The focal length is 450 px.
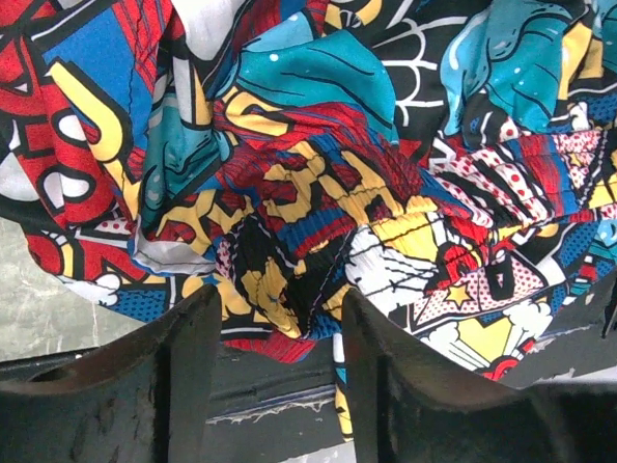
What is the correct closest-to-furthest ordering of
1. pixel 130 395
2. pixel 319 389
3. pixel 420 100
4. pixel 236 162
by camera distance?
1. pixel 130 395
2. pixel 236 162
3. pixel 420 100
4. pixel 319 389

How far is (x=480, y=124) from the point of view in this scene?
21.5cm

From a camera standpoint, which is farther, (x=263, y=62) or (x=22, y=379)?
(x=22, y=379)

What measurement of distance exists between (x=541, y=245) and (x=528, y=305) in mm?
44

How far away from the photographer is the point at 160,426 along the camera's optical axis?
0.082 meters

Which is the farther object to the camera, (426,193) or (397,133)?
(397,133)

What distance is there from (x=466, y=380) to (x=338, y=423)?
10.60 inches

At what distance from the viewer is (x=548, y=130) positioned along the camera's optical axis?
0.227 metres

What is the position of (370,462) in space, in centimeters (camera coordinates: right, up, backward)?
(1.2, -4.6, -8.8)

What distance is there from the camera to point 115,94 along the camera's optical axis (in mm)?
128

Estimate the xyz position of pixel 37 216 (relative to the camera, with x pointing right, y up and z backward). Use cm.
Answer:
(-10.2, 0.6, -16.5)

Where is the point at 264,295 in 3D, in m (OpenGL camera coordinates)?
(-0.014, -0.021, -0.146)

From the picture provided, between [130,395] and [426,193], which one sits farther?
[426,193]

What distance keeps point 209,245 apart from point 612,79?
0.226 metres

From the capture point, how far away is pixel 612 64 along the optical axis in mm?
241

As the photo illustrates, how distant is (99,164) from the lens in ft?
0.472

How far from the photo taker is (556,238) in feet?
0.975

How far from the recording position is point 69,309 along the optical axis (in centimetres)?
21.8

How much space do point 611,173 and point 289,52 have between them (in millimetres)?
184

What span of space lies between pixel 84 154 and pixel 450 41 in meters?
0.164

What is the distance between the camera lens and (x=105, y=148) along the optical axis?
13.7cm

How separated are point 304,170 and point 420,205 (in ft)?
0.126

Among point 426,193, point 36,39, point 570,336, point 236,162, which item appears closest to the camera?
point 36,39
